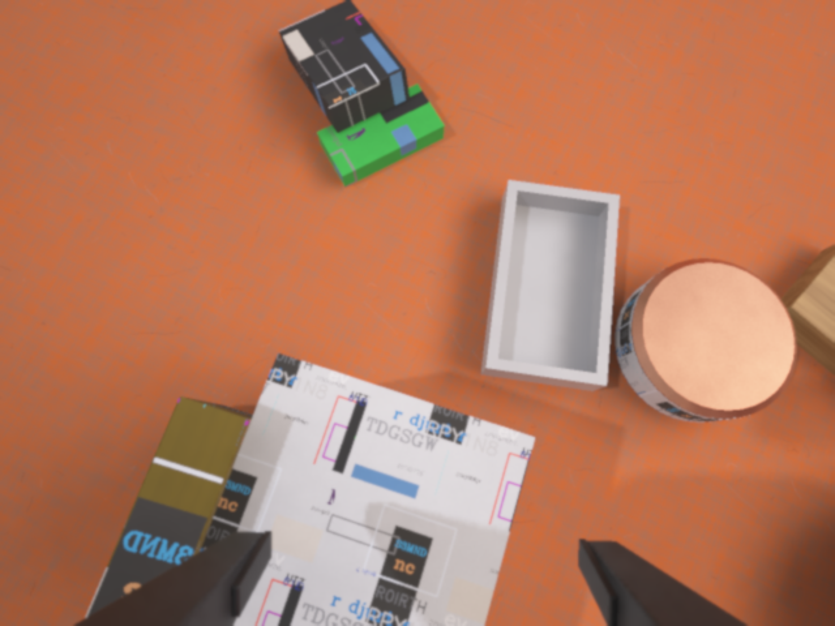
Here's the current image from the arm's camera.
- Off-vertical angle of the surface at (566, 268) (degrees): 90
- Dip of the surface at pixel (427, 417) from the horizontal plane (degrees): 0
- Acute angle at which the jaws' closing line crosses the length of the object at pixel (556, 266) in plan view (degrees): 83
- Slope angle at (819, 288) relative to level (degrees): 0
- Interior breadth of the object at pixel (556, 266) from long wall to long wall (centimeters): 5.2
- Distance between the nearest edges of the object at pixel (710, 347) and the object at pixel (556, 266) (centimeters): 0.9
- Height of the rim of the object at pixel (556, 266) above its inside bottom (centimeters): 1.8
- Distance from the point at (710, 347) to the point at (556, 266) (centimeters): 9.1
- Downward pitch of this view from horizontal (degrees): 76
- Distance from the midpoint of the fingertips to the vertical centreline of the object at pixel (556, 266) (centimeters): 13.9
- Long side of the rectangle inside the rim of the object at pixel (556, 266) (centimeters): 9.7
